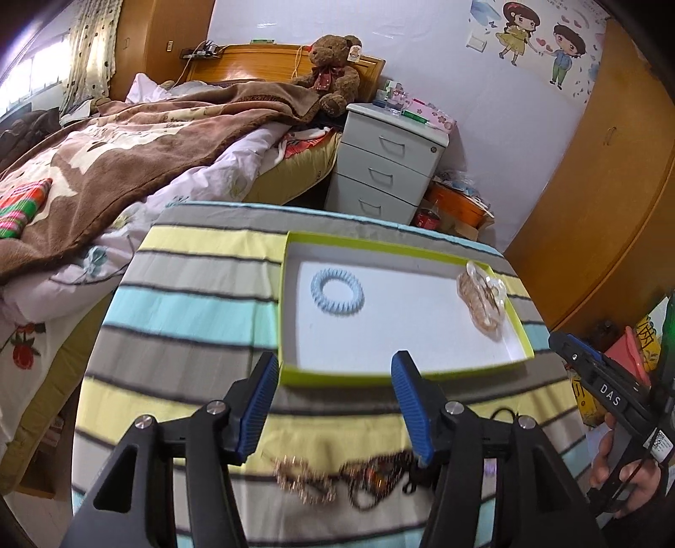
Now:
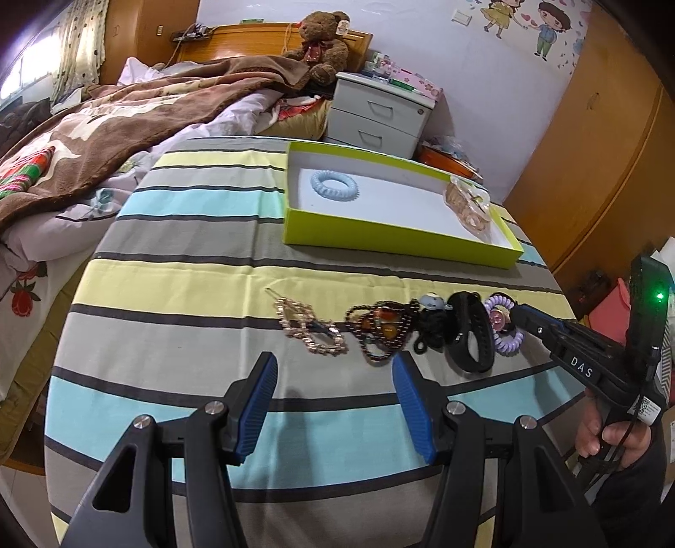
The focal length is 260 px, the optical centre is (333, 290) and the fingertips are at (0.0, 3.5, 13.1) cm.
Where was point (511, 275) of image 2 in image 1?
[517, 377]
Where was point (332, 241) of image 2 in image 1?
[329, 385]
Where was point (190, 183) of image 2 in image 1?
[177, 282]
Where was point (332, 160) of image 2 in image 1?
[335, 252]
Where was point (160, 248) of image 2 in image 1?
[153, 381]
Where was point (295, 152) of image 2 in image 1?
[293, 244]
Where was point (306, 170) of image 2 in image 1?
[306, 266]
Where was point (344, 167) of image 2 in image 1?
[348, 259]
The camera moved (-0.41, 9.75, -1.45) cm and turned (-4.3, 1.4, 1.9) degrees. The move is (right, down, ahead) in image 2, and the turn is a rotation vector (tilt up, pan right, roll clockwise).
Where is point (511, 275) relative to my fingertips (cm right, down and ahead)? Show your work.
Same point in image 1: (517, 377)
Lens distortion: too large to triangulate
Depth by eye: about 26.9 cm
Right of the camera: about 22.2 cm
Down from the camera: about -1.8 cm
Offset = (right, down, depth) - fingertips = (22.2, -1.8, 26.9) - (0.0, 3.5, 13.1) = (22.2, -5.3, 13.8) cm
Between the fingers? no
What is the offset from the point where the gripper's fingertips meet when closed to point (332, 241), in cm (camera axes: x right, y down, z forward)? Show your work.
Same point in image 1: (329, 385)
Lens distortion: small
With the camera's turn undone = (329, 385) rotated by (4.3, -1.4, -1.9) degrees = (326, 364)
Parallax in y = 364 - 241 = 123 px
Pixels from centre = 364 - 290 = 74 px
Depth = (focal length * move down - pixels from centre * move ahead) / parallax = (260 * 9.75 - 74 * (-1.45)) / 123 = (2535 - (-107.3)) / 123 = 2642.3 / 123 = 21.5 cm
Right of the camera = (x - centre x) * depth / focal length = (332 - 333) * 21.5 / 260 = -0.1 cm
Down from the camera = (y - centre y) * depth / focal length = (241 - 290) * 21.5 / 260 = -4.1 cm
Offset = (right, down, depth) - fingertips = (-0.1, -4.1, 21.5) - (0.0, 3.5, 13.1) = (-0.1, -7.6, 8.4) cm
Between the fingers? no
